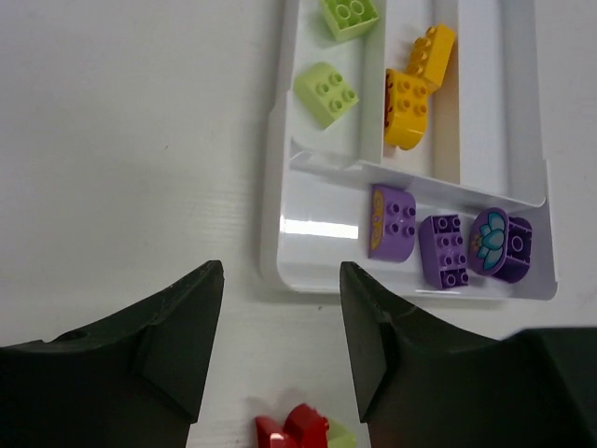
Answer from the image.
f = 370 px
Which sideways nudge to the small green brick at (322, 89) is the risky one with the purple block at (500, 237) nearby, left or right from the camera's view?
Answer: right
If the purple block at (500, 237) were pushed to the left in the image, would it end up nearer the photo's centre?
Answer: yes
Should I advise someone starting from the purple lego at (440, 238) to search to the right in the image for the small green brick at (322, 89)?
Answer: no
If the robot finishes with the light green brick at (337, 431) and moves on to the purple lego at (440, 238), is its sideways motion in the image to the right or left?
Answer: right
